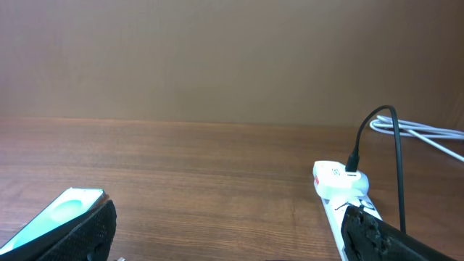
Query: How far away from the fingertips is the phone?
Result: about 35.5 cm
